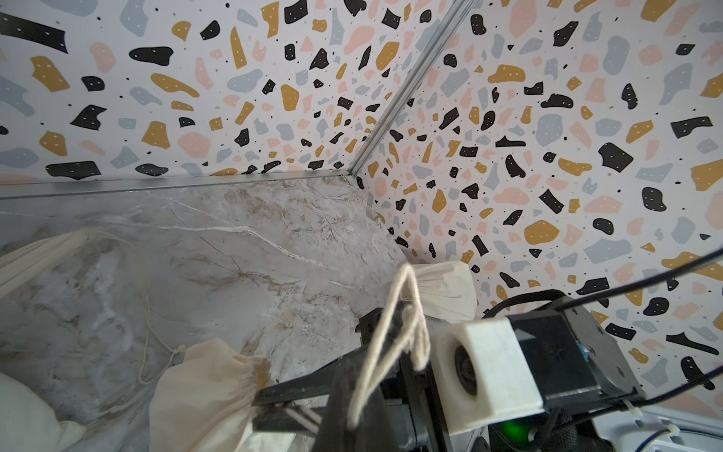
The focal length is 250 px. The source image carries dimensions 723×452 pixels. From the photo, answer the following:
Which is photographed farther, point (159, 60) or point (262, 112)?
point (262, 112)

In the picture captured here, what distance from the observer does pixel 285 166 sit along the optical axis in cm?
67.7

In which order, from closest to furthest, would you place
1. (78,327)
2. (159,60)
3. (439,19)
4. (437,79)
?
1. (78,327)
2. (159,60)
3. (439,19)
4. (437,79)

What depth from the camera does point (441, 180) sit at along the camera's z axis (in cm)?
70.9

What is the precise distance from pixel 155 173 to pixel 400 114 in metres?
0.61

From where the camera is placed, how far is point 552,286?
60.0 centimetres

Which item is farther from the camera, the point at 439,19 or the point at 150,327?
the point at 439,19

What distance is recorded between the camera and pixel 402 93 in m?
0.71

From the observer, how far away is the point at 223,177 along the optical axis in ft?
1.81

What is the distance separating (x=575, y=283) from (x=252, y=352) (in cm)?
68.5

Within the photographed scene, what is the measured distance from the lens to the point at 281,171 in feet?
2.24

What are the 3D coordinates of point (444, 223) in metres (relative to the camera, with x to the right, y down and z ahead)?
(0.252, -0.030, 0.728)

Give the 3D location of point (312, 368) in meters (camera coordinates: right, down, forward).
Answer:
(-0.078, 0.216, 0.440)

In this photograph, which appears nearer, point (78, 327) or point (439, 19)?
point (78, 327)

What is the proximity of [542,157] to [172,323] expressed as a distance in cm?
76.1

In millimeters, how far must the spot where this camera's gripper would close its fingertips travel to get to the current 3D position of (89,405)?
383

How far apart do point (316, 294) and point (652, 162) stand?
0.67 meters

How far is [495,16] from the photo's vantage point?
1.834ft

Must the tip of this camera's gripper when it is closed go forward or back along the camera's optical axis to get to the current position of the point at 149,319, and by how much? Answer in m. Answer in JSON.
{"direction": "forward", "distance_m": 0.260}

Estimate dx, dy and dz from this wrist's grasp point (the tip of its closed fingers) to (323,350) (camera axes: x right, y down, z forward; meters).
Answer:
(-0.063, 0.150, 0.374)

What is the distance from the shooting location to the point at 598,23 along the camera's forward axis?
1.538 feet

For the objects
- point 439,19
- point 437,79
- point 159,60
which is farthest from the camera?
point 437,79

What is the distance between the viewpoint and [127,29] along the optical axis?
1.028 feet

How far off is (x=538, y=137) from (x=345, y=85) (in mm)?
446

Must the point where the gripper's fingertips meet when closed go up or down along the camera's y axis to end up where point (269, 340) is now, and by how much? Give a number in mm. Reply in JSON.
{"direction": "down", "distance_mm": 116}

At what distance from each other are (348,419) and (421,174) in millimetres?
729

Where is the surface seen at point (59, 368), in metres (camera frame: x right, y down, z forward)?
(-0.341, 0.143, 0.288)
